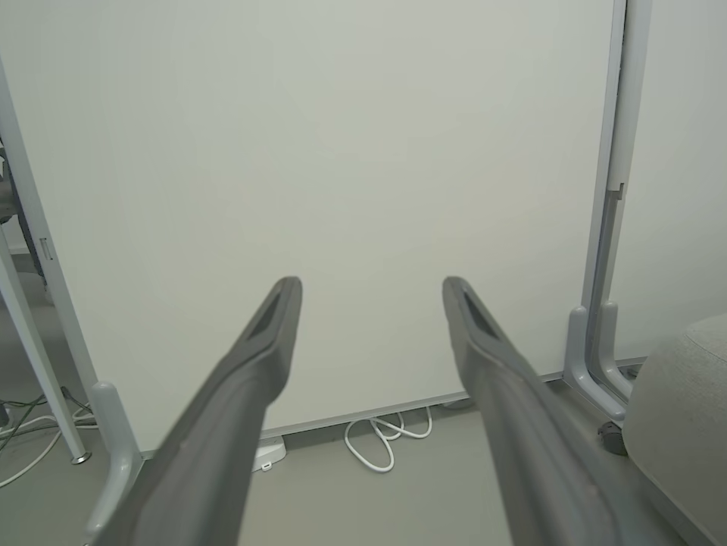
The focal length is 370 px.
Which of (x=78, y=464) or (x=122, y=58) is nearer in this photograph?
(x=122, y=58)

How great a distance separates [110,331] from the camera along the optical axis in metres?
0.651

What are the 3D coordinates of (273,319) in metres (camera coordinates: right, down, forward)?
(-0.021, 0.011, 0.089)

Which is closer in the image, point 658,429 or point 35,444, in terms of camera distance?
point 658,429

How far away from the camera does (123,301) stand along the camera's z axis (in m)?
0.636

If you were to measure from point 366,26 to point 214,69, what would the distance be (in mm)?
239

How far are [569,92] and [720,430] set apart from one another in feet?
1.861

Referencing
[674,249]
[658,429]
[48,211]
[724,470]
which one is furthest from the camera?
[674,249]

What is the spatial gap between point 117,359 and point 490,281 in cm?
70.6

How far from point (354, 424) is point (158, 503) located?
87.4 cm

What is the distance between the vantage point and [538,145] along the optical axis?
2.146 ft

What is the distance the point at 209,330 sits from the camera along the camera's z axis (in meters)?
0.676

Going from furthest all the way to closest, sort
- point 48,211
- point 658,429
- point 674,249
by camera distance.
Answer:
1. point 674,249
2. point 48,211
3. point 658,429

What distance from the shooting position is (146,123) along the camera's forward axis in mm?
553

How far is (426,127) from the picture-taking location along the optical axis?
61.5cm

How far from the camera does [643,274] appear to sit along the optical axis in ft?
2.582

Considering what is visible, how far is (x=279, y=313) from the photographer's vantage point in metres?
0.090

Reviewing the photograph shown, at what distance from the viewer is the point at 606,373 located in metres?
0.821

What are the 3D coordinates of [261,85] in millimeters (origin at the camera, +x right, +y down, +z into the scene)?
(-155, -287, 558)

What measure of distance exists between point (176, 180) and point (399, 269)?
0.402m

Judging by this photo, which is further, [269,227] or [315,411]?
[315,411]

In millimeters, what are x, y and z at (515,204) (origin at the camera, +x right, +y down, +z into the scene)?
(291, -132, 686)

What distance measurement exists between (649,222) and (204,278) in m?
0.898
